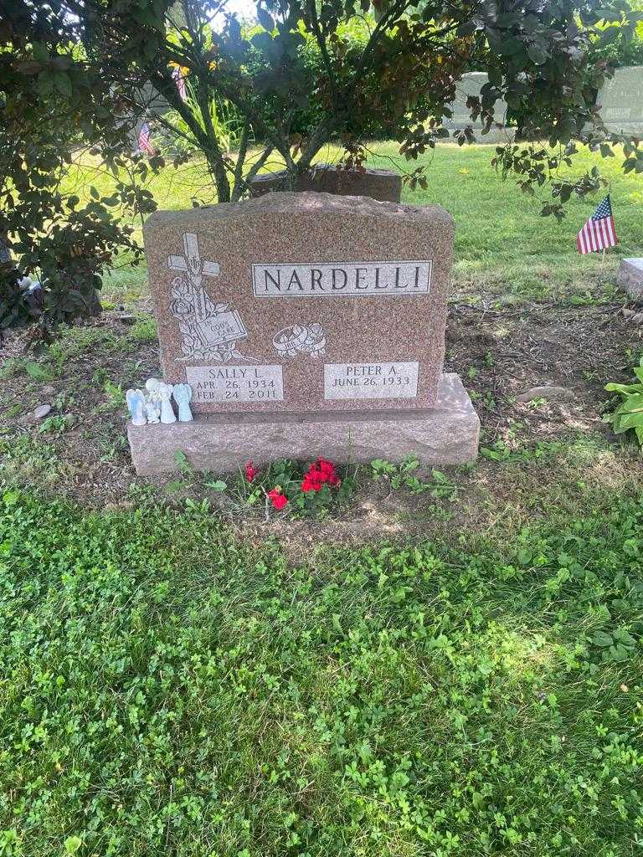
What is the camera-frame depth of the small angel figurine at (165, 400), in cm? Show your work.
Edges: (163, 381), (168, 424)
True size across the view ~ 22.0 cm
Size in pixels = sqrt((168 - 163)**2 + (424 - 381)**2) = 43 px
Focal length ~ 640 px
Depth = focal length * true size / size in pixels = 640 * 22.0 / 43 = 327.4 cm
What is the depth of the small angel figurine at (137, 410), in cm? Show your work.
Edges: (135, 389), (138, 426)
True size across the view ~ 18.8 cm
Size in pixels = sqrt((138 - 135)**2 + (426 - 389)**2) = 37 px
Depth = focal length * true size / size in pixels = 640 * 18.8 / 37 = 325.2 cm
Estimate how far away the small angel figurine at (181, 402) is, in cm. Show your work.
Edges: (182, 383), (183, 423)
True size across the view ~ 20.4 cm
Size in pixels = sqrt((183 - 182)**2 + (423 - 383)**2) = 40 px
Depth = focal length * true size / size in pixels = 640 * 20.4 / 40 = 326.4 cm
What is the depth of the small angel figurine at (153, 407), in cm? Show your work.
Edges: (147, 386), (148, 423)
True size across the view ~ 18.8 cm
Size in pixels = sqrt((148 - 147)**2 + (423 - 386)**2) = 37 px
Depth = focal length * true size / size in pixels = 640 * 18.8 / 37 = 325.2 cm
